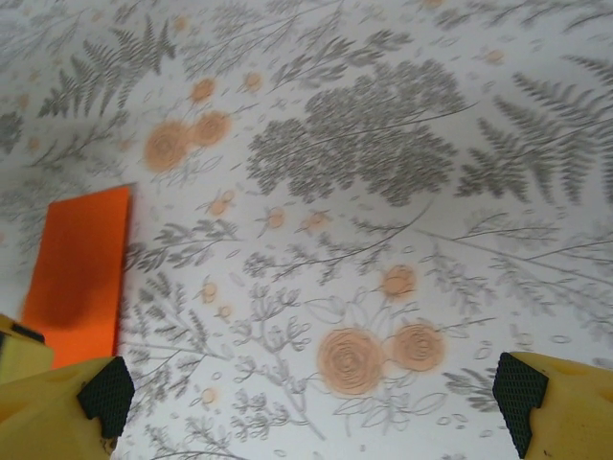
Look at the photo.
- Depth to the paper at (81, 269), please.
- Relative to the camera, the paper at (81, 269) sits at a depth of 12 inches.
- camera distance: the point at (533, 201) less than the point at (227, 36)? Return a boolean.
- true
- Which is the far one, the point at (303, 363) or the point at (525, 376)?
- Between the point at (525, 376) and the point at (303, 363), the one that lies farther from the camera is the point at (303, 363).
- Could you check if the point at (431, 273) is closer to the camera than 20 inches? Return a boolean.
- true
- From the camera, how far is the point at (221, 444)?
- The point at (221, 444) lies at roughly 9 inches from the camera.
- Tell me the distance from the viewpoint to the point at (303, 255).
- Looking through the camera, the point at (303, 255) is about 10 inches away.
